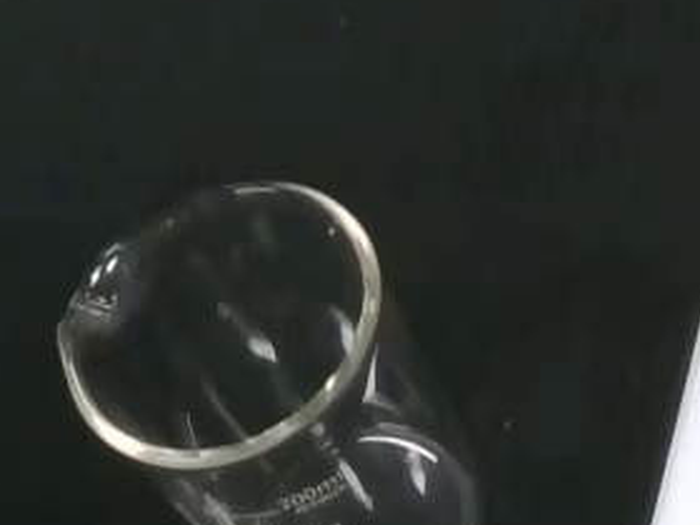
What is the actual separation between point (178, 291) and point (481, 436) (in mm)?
95

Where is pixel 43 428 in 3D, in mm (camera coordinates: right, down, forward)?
(-86, 48, 446)

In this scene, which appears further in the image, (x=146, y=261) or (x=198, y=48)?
(x=198, y=48)

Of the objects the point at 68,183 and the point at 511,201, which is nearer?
the point at 511,201

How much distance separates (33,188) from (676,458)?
28.5 cm

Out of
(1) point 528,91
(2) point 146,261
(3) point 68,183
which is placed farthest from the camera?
(3) point 68,183

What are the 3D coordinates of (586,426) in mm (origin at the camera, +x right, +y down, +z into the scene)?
(61, 43, 391)

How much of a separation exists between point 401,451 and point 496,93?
16.7 cm

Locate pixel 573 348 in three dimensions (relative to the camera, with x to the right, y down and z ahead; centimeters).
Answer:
(6.0, 2.3, 40.6)

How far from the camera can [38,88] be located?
0.532 meters

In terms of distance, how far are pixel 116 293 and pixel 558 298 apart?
0.131 meters

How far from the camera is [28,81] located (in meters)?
0.535

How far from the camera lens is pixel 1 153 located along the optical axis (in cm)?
51.8

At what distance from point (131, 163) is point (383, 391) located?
0.670 ft

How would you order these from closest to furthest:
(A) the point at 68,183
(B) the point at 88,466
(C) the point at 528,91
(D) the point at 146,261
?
1. (D) the point at 146,261
2. (B) the point at 88,466
3. (C) the point at 528,91
4. (A) the point at 68,183

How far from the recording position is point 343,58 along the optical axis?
496mm

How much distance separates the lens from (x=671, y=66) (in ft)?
1.484

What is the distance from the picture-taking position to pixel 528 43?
18.71 inches

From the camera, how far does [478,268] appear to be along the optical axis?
431 mm

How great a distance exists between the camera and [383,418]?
0.321 meters

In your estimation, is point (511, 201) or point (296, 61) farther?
point (296, 61)

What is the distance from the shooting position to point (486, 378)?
0.409 metres

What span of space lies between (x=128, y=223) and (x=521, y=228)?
12.6 centimetres
